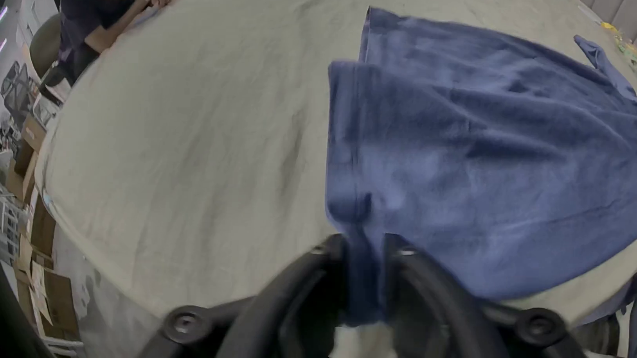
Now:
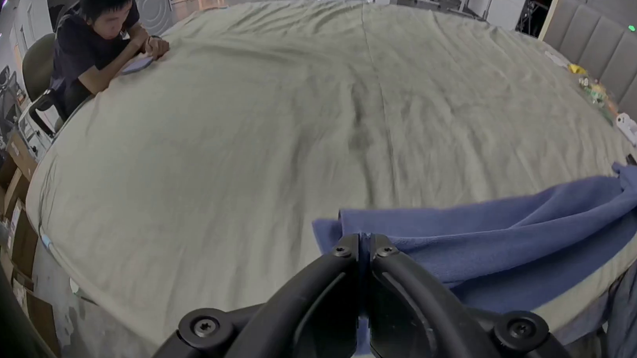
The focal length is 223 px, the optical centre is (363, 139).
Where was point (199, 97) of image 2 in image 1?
[203, 24]
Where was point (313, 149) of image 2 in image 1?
[323, 55]
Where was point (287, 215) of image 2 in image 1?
[285, 123]
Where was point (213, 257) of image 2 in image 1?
[192, 177]
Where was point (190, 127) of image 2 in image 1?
[190, 51]
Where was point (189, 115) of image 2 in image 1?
[191, 41]
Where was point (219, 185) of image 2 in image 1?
[211, 98]
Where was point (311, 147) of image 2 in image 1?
[321, 53]
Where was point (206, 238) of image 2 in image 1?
[188, 156]
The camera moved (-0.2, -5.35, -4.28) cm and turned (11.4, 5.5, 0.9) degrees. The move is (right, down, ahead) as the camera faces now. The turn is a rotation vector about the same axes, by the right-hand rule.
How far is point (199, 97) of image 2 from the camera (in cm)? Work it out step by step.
Match in image 1: (203, 24)
Lens distortion: too large to triangulate
Depth ~ 31.6 cm
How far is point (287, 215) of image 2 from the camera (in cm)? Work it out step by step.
Match in image 1: (285, 123)
Lens distortion: too large to triangulate
Depth ~ 20.0 cm
